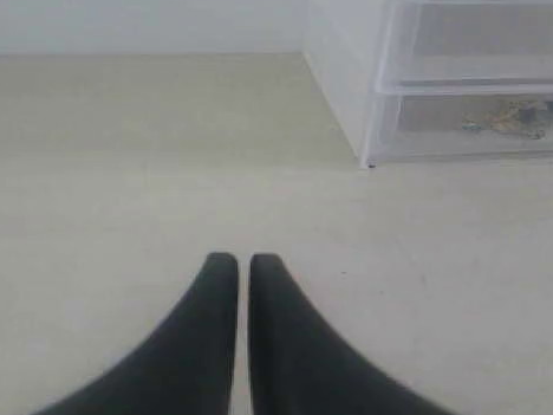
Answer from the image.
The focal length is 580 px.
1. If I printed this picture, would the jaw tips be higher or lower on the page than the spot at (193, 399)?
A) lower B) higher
B
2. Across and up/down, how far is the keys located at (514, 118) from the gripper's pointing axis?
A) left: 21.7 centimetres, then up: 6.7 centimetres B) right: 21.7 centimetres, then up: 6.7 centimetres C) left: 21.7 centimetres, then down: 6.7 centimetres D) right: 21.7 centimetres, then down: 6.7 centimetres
D
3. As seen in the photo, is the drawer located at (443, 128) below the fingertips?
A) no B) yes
A
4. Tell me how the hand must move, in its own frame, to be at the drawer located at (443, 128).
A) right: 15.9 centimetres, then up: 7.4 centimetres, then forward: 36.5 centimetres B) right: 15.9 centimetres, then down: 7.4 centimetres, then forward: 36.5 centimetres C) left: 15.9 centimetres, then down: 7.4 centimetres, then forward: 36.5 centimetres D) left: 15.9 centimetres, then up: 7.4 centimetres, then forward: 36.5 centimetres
B
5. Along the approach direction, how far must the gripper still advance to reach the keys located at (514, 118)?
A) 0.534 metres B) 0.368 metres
B
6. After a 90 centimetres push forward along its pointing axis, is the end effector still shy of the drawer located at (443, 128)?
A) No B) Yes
A
